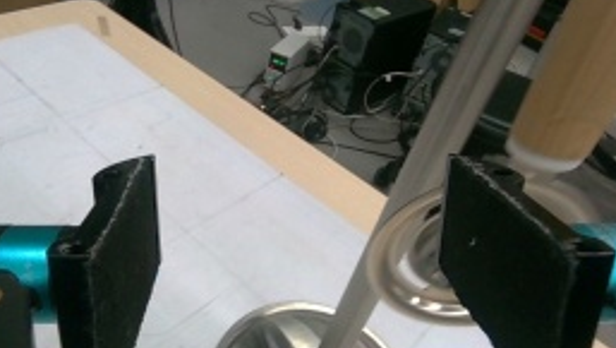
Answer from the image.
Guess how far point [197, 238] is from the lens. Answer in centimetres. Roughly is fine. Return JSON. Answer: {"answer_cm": 45}
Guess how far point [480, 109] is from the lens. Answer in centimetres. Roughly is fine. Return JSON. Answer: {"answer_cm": 20}
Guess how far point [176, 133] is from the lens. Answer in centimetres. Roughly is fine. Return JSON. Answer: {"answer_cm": 55}
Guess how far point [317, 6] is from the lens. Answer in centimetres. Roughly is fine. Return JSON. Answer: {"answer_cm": 260}
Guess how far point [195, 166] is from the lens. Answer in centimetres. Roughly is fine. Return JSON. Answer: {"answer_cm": 52}
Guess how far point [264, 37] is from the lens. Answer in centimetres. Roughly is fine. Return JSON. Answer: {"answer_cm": 222}
